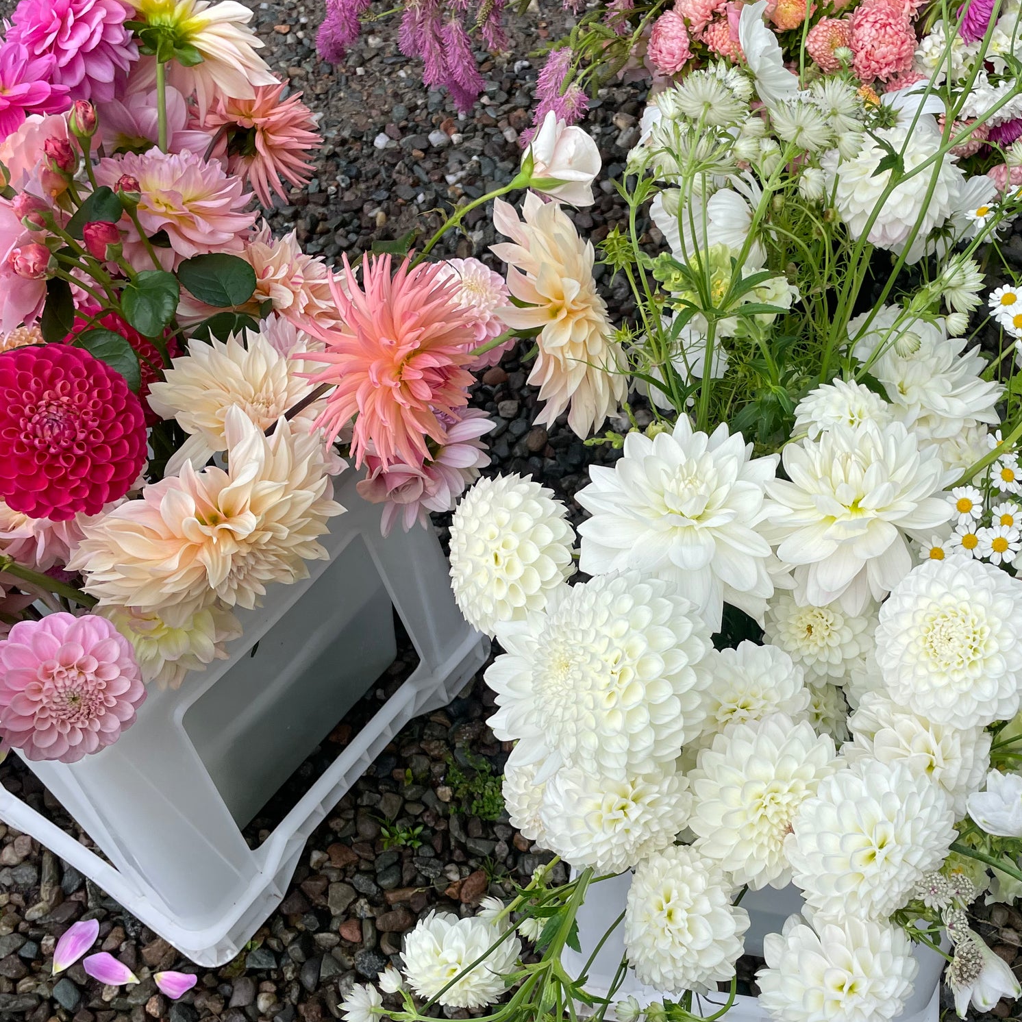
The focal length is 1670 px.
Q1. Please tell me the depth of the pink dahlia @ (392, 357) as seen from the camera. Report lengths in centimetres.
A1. 104.3 centimetres.

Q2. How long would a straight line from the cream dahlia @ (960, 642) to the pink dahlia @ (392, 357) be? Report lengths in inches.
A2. 16.0 inches.

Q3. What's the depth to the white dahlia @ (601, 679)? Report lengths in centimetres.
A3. 84.6 centimetres.

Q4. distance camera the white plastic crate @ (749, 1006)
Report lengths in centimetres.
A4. 124.9 centimetres.

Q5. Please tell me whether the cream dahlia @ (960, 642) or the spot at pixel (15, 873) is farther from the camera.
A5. The spot at pixel (15, 873).

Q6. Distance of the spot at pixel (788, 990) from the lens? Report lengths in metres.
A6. 0.894 metres.

